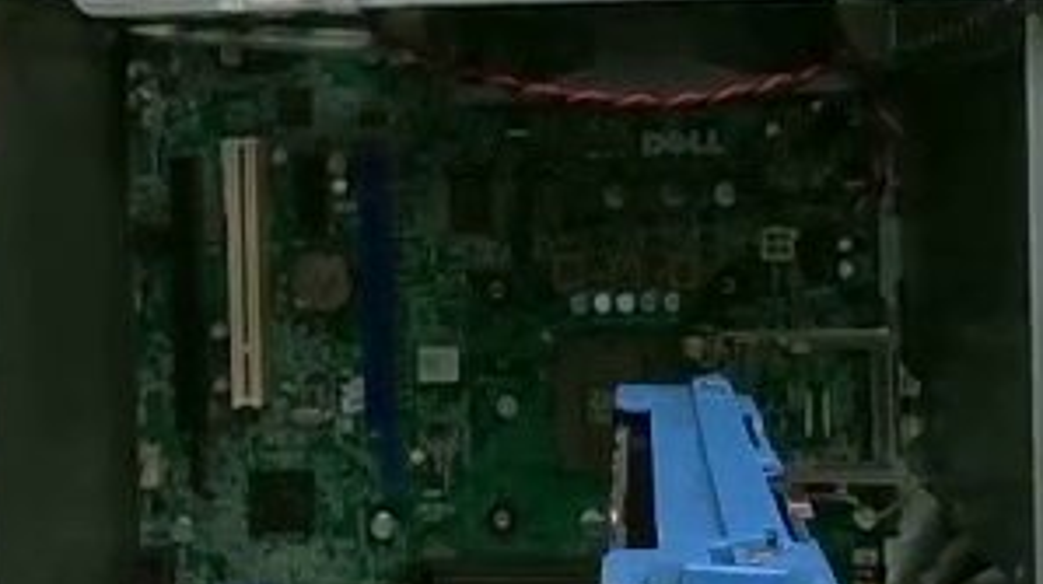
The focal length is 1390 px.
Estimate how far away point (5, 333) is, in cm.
31.8
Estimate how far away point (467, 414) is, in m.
0.45
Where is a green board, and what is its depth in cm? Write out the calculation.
Position in the image: (407, 278)
Endpoints: (142, 408), (898, 390)
Size in the image = √((898 − 142)² + (408 − 390)²) = 756 px
Real size ≈ 24.2 cm
Depth = focal length × real size ÷ size in the image = 1390 × 24.2 ÷ 756 = 44.5 cm
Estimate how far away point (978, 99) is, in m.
0.35
